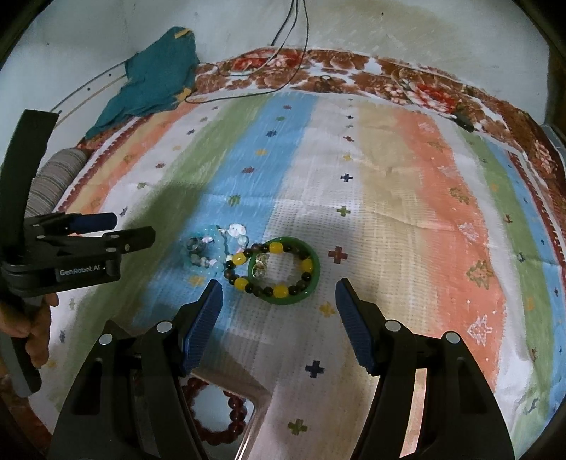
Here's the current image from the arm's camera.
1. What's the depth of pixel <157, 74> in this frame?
557mm.
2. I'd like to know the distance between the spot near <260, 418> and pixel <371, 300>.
147mm.
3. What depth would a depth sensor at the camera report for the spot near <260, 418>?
131mm.
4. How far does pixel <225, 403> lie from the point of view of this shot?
139mm.
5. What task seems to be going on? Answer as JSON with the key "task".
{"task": "picking up beaded jewelry from a striped cloth"}
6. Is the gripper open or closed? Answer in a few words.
Open
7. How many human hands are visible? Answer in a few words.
One
